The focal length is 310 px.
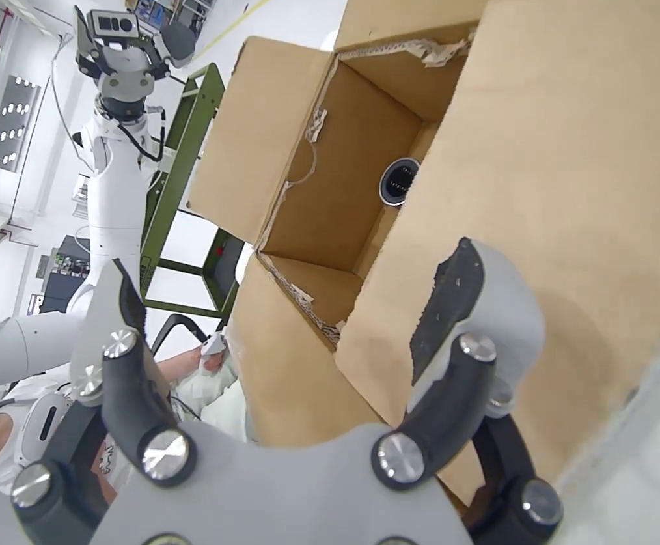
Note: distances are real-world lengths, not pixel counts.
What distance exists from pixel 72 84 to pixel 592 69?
6.978 metres

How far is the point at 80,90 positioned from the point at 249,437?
6.599 meters

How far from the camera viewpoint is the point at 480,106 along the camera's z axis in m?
0.153

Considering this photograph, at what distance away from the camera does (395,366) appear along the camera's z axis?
17.8cm

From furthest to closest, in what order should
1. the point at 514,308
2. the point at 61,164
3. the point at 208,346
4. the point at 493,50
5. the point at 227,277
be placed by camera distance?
the point at 61,164, the point at 227,277, the point at 208,346, the point at 493,50, the point at 514,308

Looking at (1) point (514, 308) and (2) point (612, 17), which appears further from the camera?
(2) point (612, 17)

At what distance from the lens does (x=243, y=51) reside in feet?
1.073

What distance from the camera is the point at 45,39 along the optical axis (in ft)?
13.478

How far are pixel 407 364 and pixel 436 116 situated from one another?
0.970 ft

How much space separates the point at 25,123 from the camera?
443.1 centimetres

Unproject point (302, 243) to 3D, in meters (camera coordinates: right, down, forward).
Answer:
(-0.035, -0.036, 0.377)

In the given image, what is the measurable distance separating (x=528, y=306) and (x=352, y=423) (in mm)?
151

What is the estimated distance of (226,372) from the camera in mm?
813

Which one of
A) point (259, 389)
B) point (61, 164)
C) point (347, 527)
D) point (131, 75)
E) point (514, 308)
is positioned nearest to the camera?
point (347, 527)

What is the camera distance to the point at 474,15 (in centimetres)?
17.0

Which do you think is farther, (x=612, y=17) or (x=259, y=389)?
(x=259, y=389)

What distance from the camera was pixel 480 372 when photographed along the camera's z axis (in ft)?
0.240

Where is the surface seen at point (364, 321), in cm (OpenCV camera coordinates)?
(2.0, 2.9, 19.5)

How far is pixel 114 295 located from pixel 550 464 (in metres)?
0.171

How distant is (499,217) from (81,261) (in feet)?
19.834

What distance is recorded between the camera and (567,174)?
129 mm

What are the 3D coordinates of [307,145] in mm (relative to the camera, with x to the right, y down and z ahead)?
(-25, -137, 323)

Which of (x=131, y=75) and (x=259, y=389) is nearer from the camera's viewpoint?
(x=259, y=389)
